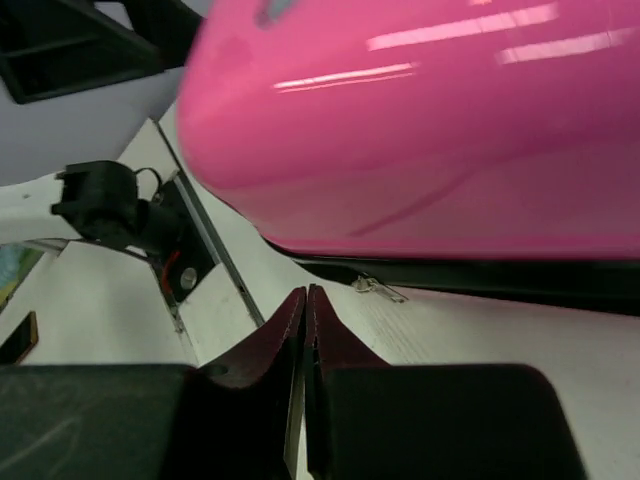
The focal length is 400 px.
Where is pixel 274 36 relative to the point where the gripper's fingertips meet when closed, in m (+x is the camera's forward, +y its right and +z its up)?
(0.007, -0.014, 0.101)

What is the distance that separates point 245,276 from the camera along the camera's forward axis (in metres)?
0.442

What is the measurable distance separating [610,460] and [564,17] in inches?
9.76

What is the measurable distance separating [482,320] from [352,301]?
4.43 inches

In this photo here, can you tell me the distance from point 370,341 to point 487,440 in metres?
0.314

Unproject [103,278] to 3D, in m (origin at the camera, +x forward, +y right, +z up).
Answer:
(0.615, -0.342, -0.056)

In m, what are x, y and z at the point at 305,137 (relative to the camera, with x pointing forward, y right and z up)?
(0.146, -0.006, 0.039)

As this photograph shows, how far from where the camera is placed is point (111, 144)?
71.0cm

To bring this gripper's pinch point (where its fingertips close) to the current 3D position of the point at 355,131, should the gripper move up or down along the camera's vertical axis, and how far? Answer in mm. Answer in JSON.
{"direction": "up", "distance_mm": 57}

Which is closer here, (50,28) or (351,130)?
(351,130)

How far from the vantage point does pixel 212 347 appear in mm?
433

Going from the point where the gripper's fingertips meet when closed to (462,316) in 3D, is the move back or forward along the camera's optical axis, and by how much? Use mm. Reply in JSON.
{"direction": "forward", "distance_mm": 150}

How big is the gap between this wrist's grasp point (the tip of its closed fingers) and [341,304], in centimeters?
21.8

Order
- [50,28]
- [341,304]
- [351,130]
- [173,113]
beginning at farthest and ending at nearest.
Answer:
[173,113] > [341,304] > [50,28] > [351,130]

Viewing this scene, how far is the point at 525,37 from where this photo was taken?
10.1 centimetres

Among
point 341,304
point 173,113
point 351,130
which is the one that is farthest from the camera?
point 173,113

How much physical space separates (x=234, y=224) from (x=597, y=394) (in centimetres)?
38.5

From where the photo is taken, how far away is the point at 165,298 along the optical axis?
1.657 feet

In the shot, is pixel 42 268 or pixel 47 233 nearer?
pixel 47 233

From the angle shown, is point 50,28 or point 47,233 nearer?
point 50,28

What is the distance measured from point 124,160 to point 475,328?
0.664 m

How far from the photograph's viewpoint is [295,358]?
0.085 meters

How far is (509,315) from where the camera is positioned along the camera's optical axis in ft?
0.923

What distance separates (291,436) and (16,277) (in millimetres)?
951

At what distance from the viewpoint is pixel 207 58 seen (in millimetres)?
184

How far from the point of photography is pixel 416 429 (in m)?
0.030

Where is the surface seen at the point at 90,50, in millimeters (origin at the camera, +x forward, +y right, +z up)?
(211, -125, 104)
